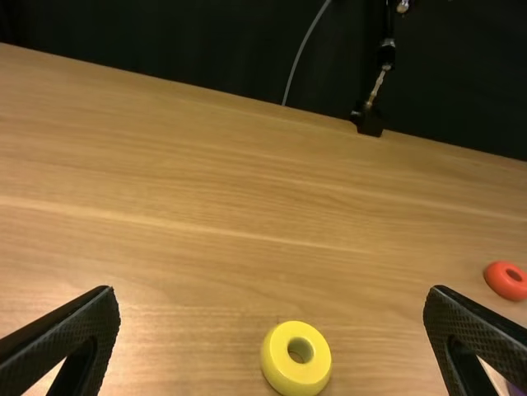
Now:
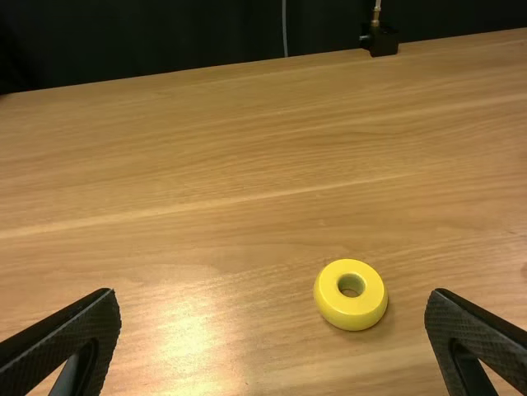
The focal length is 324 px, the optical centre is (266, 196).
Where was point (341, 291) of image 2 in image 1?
[289, 354]
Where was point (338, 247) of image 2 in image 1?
[293, 306]
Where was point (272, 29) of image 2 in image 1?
[278, 76]
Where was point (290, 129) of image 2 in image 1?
[271, 175]
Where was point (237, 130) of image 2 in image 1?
[221, 160]
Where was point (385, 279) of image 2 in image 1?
[331, 351]
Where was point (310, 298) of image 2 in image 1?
[255, 352]
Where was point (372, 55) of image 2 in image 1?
[358, 131]
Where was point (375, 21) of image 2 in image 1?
[369, 103]
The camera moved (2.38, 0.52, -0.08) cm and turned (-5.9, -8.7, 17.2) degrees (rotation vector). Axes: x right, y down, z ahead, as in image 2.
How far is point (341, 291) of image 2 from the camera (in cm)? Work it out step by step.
In image 1: (289, 354)
Lens distortion: small
Corrected for the turn = (289, 354) rotated by (5.9, 8.7, -17.2) degrees = (378, 299)
Parallax in x = 378 - 341 = 37 px
Pixels from centre = 378 - 266 = 112 px
Depth = (focal length * move right - pixels from centre * move ahead) / parallax = (324 * 2.38 - 112 * (-0.08)) / 37 = (771.12 - (-8.96)) / 37 = 780.08 / 37 = 21.1 cm
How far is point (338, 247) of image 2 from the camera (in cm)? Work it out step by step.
In image 1: (293, 306)
Lens distortion: small
Corrected for the turn = (293, 306) rotated by (5.9, 8.7, -17.2) degrees = (368, 253)
Parallax in x = 368 - 338 = 30 px
Pixels from centre = 368 - 266 = 102 px
Depth = (focal length * move right - pixels from centre * move ahead) / parallax = (324 * 2.38 - 102 * (-0.08)) / 30 = (771.12 - (-8.16)) / 30 = 779.28 / 30 = 26.0 cm
